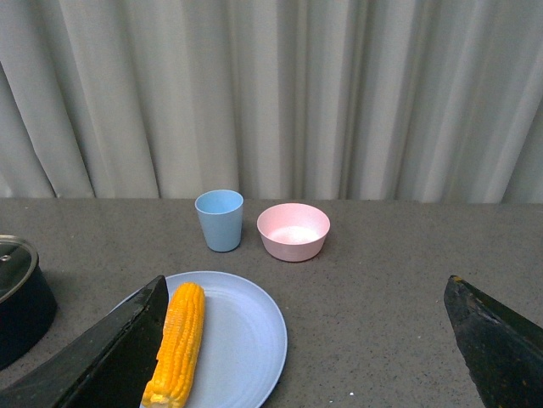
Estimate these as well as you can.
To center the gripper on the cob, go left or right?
left
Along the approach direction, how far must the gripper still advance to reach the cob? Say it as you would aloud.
one hundred eleven millimetres
